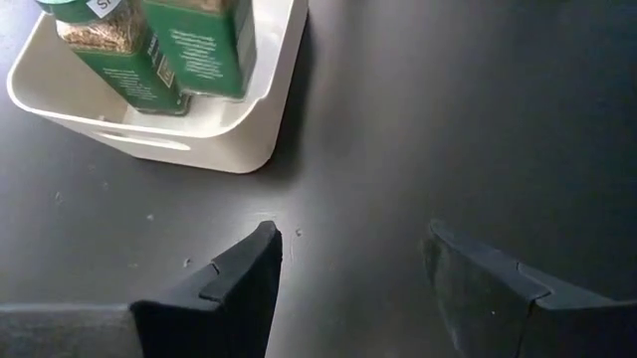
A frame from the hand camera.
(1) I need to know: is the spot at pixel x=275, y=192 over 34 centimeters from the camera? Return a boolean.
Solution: false
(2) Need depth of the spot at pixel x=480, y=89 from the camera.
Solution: It's roughly 25.7 centimeters from the lens.
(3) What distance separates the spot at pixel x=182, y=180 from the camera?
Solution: Roughly 24.2 centimeters from the viewpoint.
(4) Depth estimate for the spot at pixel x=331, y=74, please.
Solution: Somewhere near 26.6 centimeters.
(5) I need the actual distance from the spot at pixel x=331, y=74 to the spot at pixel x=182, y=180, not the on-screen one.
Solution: Just about 14.5 centimeters.
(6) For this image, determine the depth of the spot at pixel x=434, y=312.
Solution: Approximately 21.0 centimeters.
